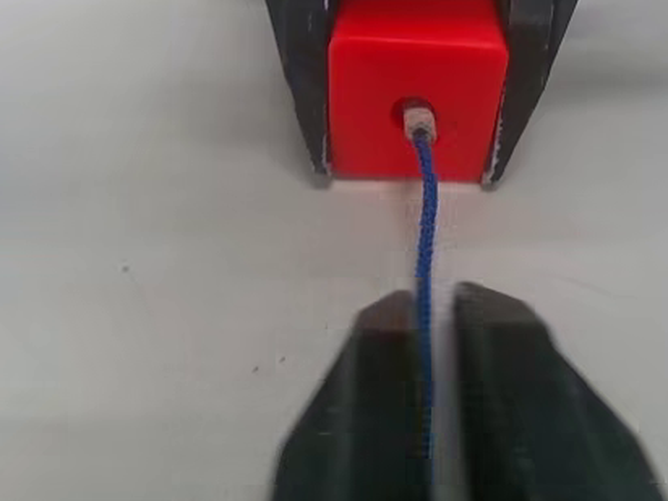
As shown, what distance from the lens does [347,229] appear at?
0.12m

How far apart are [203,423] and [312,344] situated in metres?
0.02

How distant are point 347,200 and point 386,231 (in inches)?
0.41

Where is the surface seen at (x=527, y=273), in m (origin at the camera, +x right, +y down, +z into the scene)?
(0.033, 0.004, 0.107)

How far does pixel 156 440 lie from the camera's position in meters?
0.09

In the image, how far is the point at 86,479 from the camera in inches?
3.58

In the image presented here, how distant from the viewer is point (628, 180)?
0.388 ft

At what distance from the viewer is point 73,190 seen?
0.13 meters

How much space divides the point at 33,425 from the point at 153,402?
0.058 ft

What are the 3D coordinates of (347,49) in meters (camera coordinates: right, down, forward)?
(0.002, -0.033, 0.104)

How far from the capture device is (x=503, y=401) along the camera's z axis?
0.225 feet

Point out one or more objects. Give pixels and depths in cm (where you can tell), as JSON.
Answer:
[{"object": "lace", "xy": [427, 227]}, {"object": "red block", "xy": [415, 64], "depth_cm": 10.3}]

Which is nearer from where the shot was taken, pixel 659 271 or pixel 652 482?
pixel 652 482

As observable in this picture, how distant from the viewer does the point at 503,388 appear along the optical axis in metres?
0.07

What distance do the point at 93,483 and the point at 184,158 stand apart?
0.06 m

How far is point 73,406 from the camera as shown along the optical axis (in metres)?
0.10

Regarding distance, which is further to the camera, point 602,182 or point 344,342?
point 602,182

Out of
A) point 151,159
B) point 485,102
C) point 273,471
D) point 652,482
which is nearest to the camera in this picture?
point 652,482
